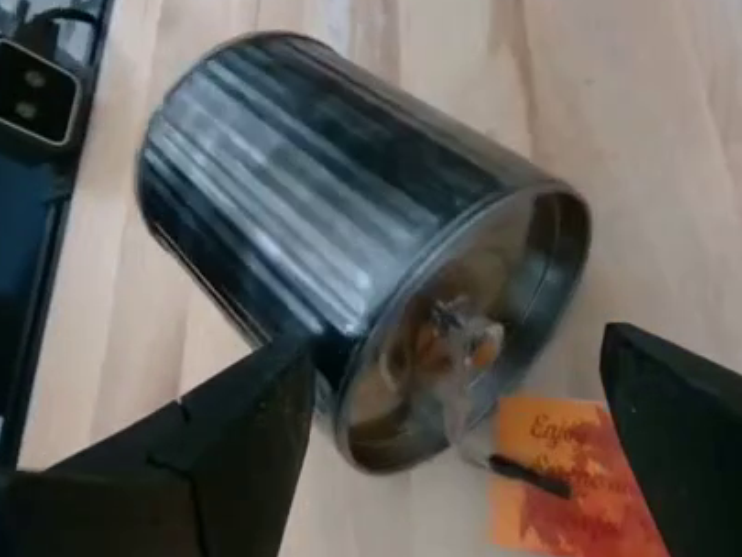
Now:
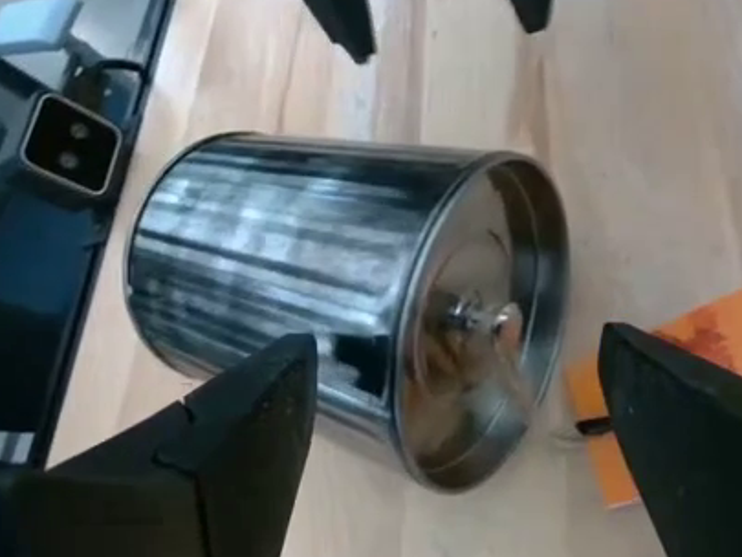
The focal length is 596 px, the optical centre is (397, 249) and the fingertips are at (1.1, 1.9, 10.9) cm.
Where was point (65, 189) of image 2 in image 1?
[24, 140]
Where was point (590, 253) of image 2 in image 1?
[577, 154]
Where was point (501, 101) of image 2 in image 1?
[480, 24]
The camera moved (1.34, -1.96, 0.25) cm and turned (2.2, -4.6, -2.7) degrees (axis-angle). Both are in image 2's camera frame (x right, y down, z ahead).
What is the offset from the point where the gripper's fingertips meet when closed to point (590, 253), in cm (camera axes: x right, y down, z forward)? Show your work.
Same point in image 1: (577, 154)
Lens distortion: small
With the camera's turn undone = (577, 154) rotated by (-2.2, 4.6, 2.7) degrees = (633, 185)
Shift in y = 185 − 253 = -68 px
Pixels from centre = 185 − 249 = -64 px
Depth = (focal length × move down − pixels from centre × move ahead) ÷ shift = (596 × (-1.96) − (-64) × 0.25) ÷ (-68) = (-1168.16 − (-16)) ÷ (-68) = -1152.16 ÷ (-68) = 16.9 cm
Right of the camera = (x − centre x) × depth ÷ focal length = (590 − 397) × 16.9 ÷ 596 = 5.5 cm
Down from the camera = (y − centre y) × depth ÷ focal length = (253 − 249) × 16.9 ÷ 596 = 0.1 cm
From the fingertips = (right, down, depth) − fingertips = (5.5, 0.1, 16.9) − (1.1, 1.9, 10.9) = (4.4, -1.8, 6.0) cm
Between the fingers? no
